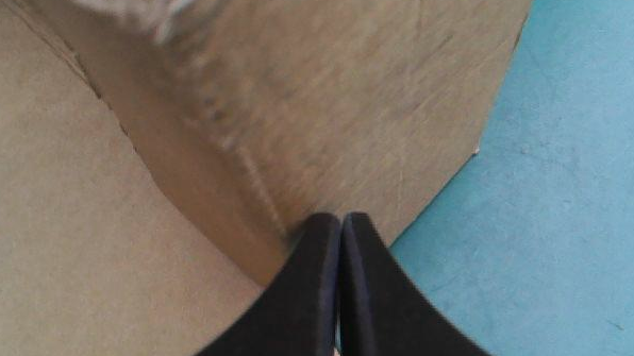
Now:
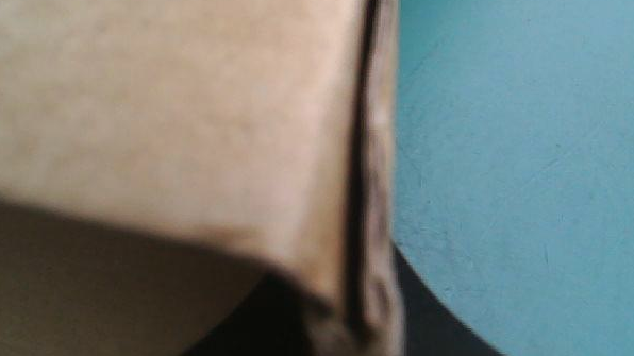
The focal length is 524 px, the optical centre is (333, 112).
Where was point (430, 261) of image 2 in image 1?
[551, 179]
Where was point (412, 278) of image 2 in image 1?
on the gripper
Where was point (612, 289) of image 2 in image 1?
out of view
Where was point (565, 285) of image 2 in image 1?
out of view
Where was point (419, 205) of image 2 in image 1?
[548, 125]
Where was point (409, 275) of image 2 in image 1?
on the gripper
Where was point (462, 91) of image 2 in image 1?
[616, 18]
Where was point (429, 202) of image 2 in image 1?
[559, 123]
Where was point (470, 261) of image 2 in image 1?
[595, 186]
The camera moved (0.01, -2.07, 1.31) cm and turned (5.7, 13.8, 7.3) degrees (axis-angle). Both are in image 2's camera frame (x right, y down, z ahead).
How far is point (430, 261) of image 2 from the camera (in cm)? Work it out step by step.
Same point in image 1: (551, 179)
Lens distortion: small
With the camera's turn undone = (551, 179) rotated by (-5.7, -13.8, -7.3) degrees = (426, 207)
Parallax in y = 207 - 261 = -54 px
Pixels from centre = 207 - 112 = 95 px
Depth = (focal length * move down - pixels from centre * move ahead) / parallax = (524 * (-2.07) - 95 * 1.31) / (-54) = (-1084.68 - 124.45) / (-54) = -1209.13 / (-54) = 22.4 cm
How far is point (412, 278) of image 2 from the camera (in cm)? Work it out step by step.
Same point in image 1: it moves with the camera, so can't triangulate
Depth by eye ≈ 9.0 cm
